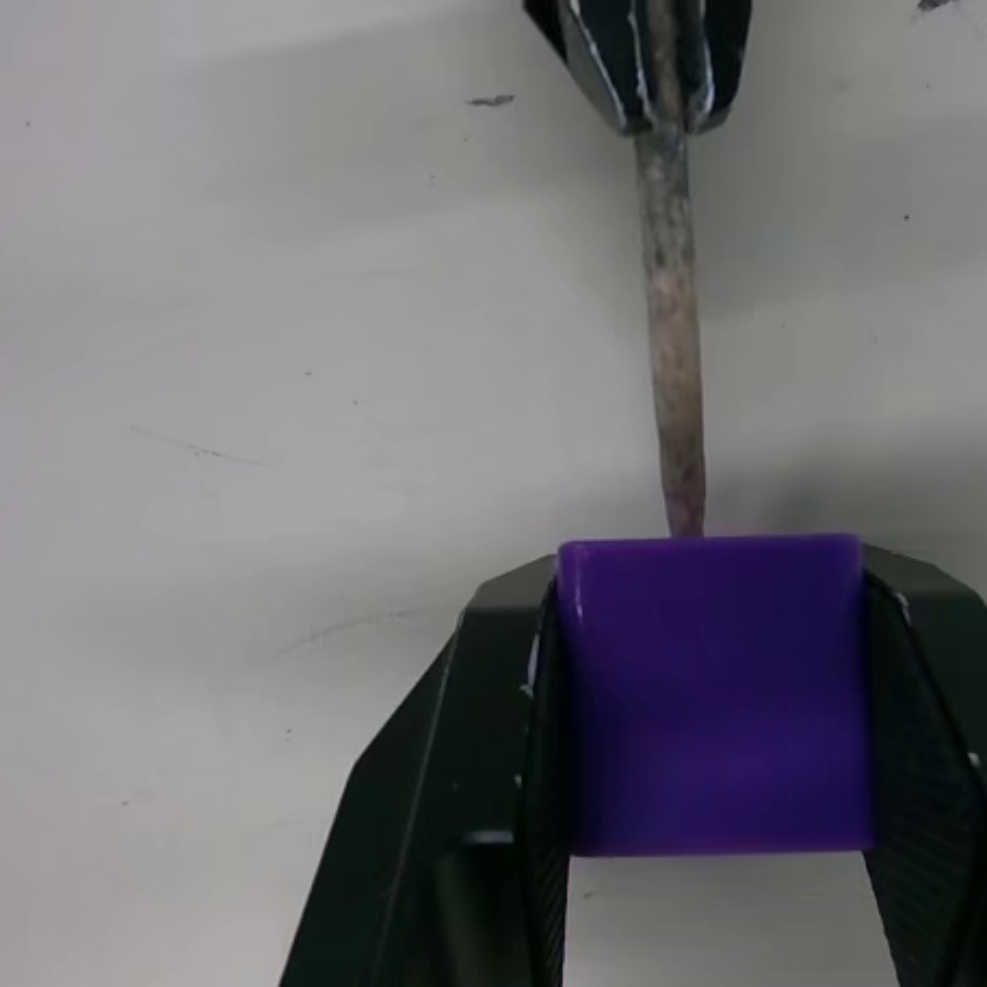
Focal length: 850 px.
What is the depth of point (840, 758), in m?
0.075
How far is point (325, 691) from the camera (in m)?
0.104
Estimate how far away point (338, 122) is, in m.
0.113
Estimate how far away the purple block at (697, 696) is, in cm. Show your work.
Real size ~ 2.6 cm
Edges: (572, 701), (866, 691)
Size in the image = sqrt((866 - 572)**2 + (701 - 691)**2) = 294 px
Distance = focal length * real size / size in the image = 850 * 2.6 / 294 = 7.5 cm
